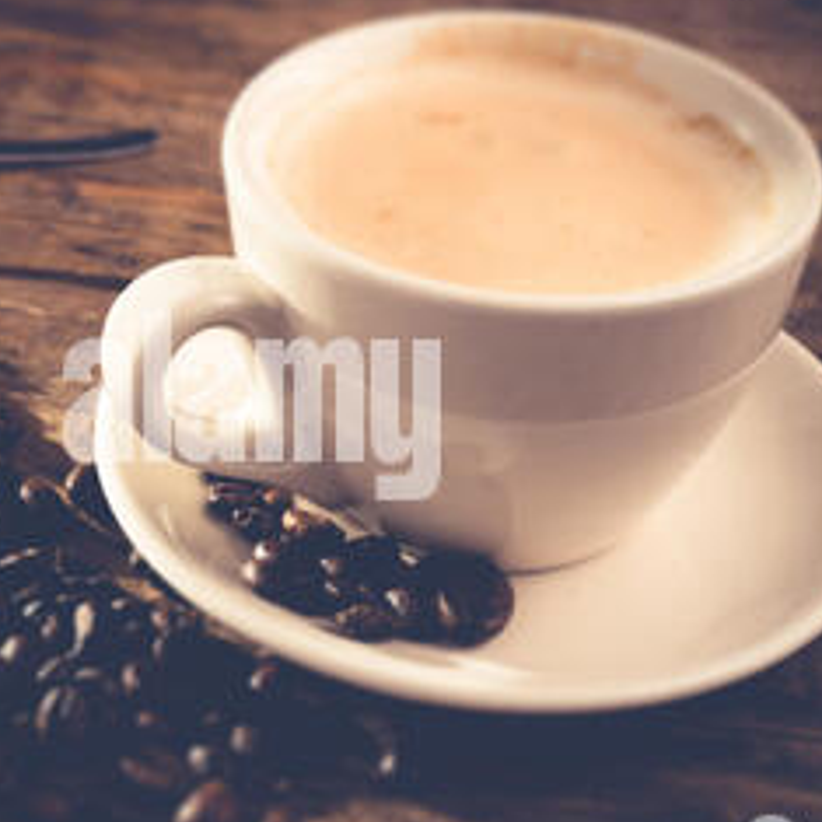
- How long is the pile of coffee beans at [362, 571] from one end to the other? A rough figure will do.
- ~58 millimeters
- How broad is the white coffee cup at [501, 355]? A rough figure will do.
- ~95 millimeters
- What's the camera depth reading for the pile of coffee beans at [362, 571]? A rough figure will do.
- ~413 millimeters
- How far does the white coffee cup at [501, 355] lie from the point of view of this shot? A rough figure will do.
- ~384 millimeters
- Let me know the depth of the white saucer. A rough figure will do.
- ~421 millimeters
